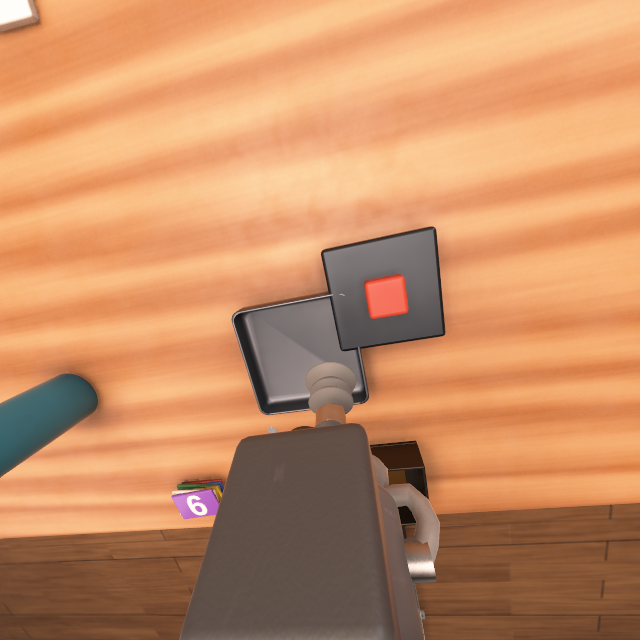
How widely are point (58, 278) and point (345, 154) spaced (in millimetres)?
330

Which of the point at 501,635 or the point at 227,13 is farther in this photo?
the point at 501,635

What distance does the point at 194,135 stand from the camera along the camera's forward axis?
0.243 m

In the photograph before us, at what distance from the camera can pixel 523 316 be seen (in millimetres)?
260

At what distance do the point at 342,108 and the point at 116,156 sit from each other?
21.3 cm

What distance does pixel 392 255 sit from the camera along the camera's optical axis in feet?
0.771

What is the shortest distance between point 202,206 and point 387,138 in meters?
0.178

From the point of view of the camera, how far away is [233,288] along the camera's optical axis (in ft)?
0.923

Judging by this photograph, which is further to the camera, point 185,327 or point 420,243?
point 185,327

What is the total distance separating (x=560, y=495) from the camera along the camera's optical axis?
0.315 meters

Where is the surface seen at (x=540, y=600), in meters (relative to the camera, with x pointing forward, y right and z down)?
(1.380, 1.118, 1.423)

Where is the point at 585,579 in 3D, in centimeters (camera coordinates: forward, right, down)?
(130.9, 127.8, 124.9)

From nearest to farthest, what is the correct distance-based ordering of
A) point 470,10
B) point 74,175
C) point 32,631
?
point 470,10
point 74,175
point 32,631

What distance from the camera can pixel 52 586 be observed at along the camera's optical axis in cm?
178.9

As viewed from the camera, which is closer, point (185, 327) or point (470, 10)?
point (470, 10)

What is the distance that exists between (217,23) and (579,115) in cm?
29.4

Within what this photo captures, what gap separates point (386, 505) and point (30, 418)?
36.7 centimetres

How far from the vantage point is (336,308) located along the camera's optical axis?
254mm

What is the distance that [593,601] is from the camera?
52.97 inches

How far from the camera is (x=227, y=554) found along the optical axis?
46mm

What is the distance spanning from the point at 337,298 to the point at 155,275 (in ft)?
0.637

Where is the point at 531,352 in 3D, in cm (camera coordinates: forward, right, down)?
(26.9, 20.9, 3.2)

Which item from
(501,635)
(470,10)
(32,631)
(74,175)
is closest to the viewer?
(470,10)
